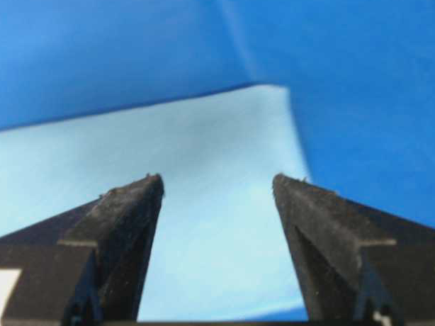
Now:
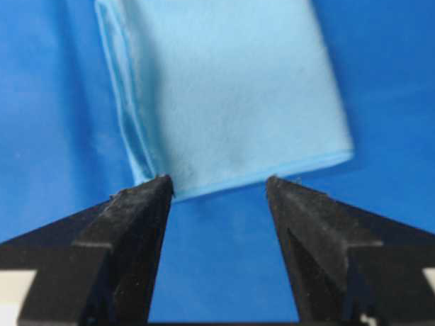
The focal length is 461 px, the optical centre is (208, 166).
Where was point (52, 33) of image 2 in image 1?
out of view
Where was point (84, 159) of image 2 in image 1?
out of view
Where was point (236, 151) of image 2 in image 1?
out of view
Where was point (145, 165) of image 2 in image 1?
out of view
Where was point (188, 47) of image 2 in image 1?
out of view
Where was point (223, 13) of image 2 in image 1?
[10, 172]
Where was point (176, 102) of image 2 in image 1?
out of view
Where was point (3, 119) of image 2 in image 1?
out of view
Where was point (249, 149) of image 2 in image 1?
out of view
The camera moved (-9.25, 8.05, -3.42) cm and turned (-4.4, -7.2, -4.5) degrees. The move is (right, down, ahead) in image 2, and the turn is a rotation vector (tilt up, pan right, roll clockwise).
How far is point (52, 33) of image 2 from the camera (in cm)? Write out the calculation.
Match in image 1: out of view, so can't triangulate
Depth ≈ 33.8 cm
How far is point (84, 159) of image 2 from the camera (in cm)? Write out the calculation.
Match in image 1: out of view, so can't triangulate
Depth ≈ 32.0 cm
